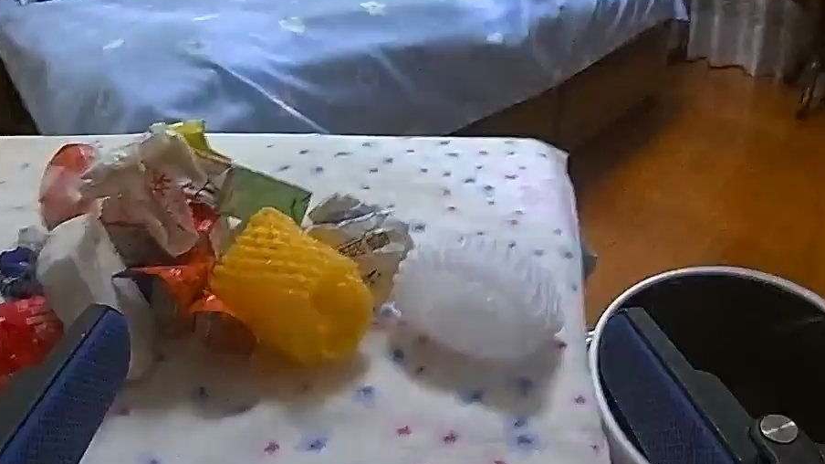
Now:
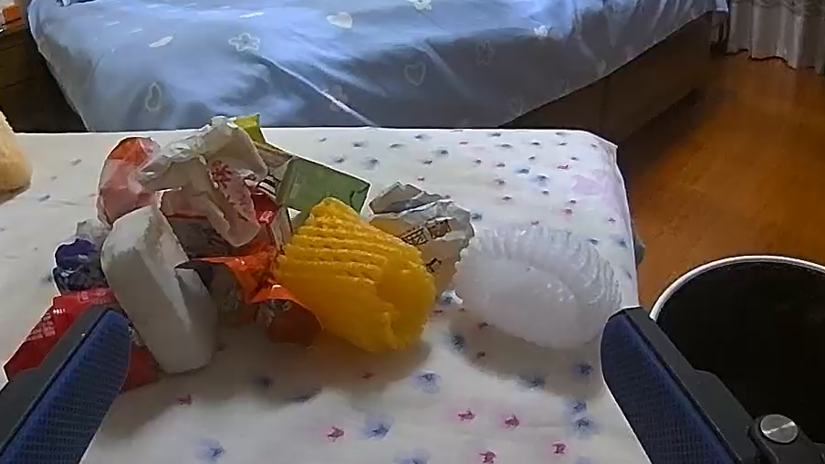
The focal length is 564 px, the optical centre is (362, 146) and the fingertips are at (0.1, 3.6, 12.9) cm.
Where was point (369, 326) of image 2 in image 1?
[306, 338]
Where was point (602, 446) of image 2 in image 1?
[544, 462]
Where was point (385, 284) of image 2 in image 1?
[321, 296]
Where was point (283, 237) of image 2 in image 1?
[222, 246]
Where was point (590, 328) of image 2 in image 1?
[529, 342]
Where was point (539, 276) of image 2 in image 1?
[480, 288]
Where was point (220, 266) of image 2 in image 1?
[156, 276]
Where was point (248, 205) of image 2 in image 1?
[186, 214]
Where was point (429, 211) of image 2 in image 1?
[367, 222]
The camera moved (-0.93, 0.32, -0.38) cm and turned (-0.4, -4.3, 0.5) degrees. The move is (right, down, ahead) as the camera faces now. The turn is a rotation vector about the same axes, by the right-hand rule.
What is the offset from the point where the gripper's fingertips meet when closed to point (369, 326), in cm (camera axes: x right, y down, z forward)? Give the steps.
Same point in image 1: (306, 338)
Lens distortion: too large to triangulate
Depth by eye: about 24.6 cm
Right of the camera: about 0.3 cm
Down from the camera: about 8.1 cm
From the fingertips = (right, down, depth) - fingertips = (0.3, 8.1, 24.6) - (0.1, 3.6, 12.9) = (0.2, 4.5, 11.7) cm
If I closed now, would that point be between the fingertips? no
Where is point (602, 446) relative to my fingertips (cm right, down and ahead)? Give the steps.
Same point in image 1: (544, 462)
Lens distortion: too large to triangulate
Depth by eye: about 19.1 cm
Right of the camera: about 9.8 cm
Down from the camera: about 12.2 cm
From the fingertips = (right, down, depth) - fingertips = (9.8, 12.2, 19.1) - (0.1, 3.6, 12.9) = (9.7, 8.6, 6.2) cm
If I closed now, would that point be between the fingertips? no
